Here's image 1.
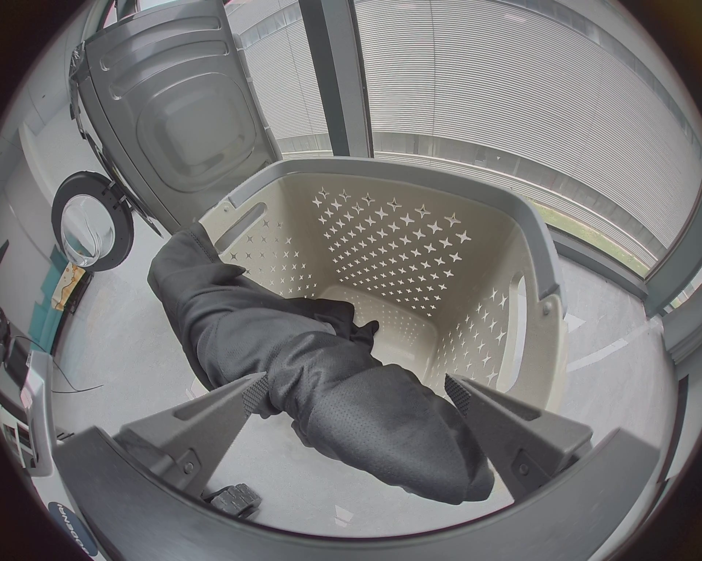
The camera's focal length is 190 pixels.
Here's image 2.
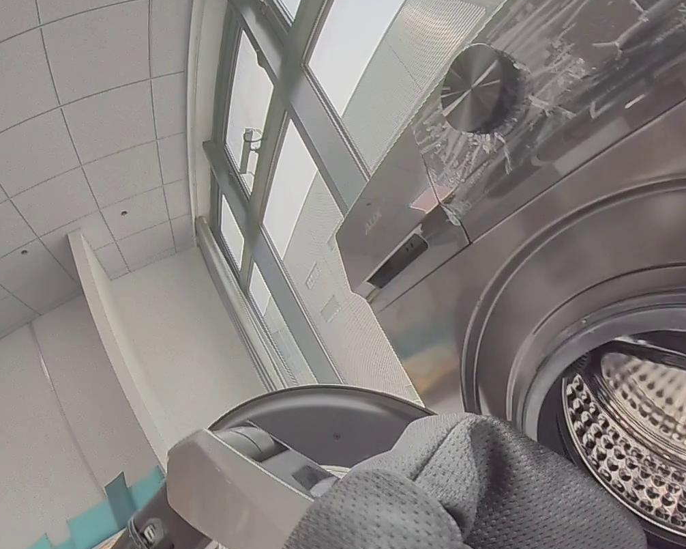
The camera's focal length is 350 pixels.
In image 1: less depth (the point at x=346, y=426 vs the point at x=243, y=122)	The point at x=346, y=426
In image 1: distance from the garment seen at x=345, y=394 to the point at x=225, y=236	28 centimetres
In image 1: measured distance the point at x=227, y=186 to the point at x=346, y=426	56 centimetres
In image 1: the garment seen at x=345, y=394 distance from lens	10 centimetres
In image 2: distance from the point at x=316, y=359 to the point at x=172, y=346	199 centimetres
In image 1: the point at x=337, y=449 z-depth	9 centimetres
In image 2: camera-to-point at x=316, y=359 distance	284 centimetres
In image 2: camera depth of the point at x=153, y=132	272 centimetres
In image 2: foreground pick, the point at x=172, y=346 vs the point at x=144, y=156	The point at x=144, y=156
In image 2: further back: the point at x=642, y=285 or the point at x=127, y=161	The point at x=127, y=161
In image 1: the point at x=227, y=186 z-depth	41 centimetres
